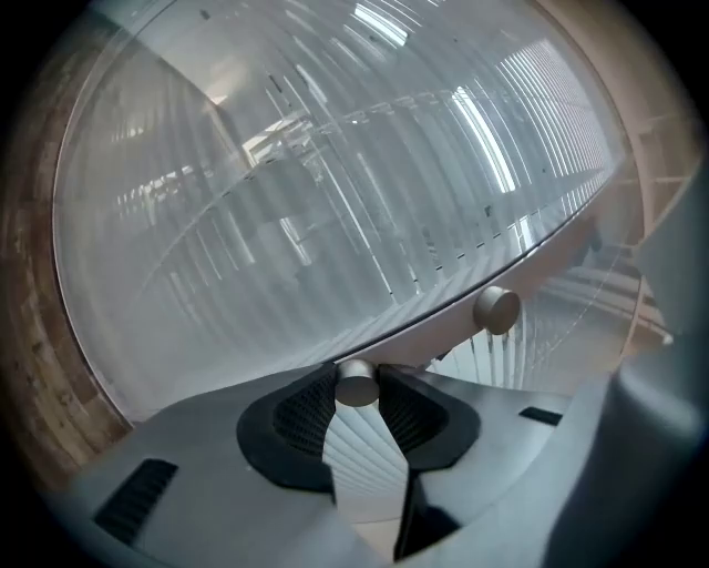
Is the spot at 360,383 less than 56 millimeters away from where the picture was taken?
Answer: Nope.
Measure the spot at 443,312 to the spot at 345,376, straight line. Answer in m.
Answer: Around 0.074 meters.
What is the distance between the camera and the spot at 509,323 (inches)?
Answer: Around 3.1 inches.
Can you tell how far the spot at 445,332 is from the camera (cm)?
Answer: Around 9.4 centimeters.
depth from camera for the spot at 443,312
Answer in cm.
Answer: Around 10.0 centimeters.
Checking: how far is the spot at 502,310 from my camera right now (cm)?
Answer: Around 7.7 centimeters.
